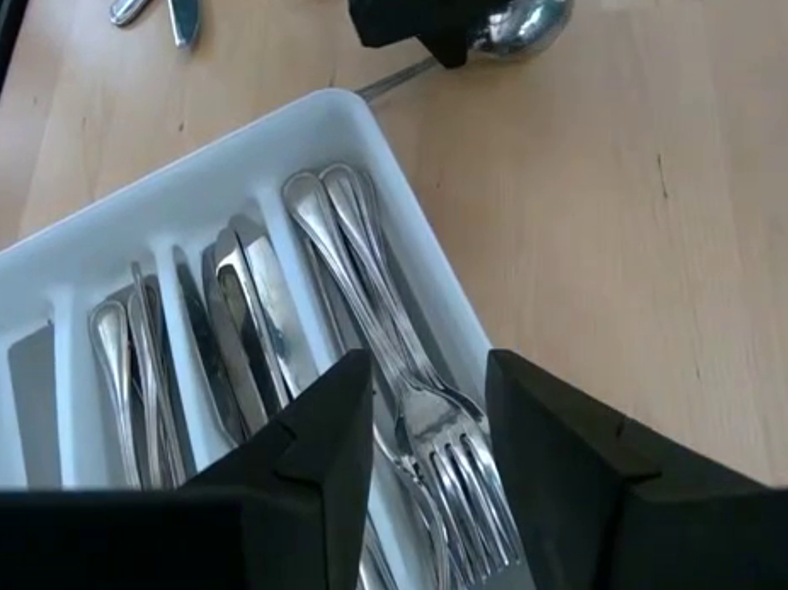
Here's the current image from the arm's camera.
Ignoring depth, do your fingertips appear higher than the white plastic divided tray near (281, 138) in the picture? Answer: no
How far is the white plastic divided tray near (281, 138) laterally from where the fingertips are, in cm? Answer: 5.7 centimetres left
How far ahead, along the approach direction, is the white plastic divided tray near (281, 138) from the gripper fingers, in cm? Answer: roughly 16.8 centimetres
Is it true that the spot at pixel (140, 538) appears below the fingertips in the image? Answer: yes
